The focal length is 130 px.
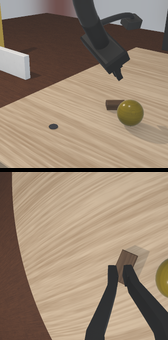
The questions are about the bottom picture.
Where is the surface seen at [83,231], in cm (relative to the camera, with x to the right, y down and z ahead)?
(-0.2, -5.3, 27.0)

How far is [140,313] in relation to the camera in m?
0.210

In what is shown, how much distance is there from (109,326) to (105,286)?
0.089 m

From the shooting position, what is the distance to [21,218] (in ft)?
1.190

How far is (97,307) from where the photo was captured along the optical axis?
8.9 centimetres

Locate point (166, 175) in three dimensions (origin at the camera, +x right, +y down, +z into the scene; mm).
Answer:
(181, -182, 199)

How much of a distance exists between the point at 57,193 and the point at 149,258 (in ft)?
0.919

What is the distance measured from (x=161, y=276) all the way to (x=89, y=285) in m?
0.145

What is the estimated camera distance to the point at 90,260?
0.852ft

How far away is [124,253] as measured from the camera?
21.3 cm

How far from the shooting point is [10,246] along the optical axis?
149.7 centimetres

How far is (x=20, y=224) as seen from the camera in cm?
36.2

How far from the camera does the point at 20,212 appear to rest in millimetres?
369

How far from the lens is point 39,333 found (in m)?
1.232

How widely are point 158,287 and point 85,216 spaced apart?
204 mm

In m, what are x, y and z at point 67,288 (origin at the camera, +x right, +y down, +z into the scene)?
(-0.037, 0.074, 0.277)

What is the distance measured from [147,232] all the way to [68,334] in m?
0.296
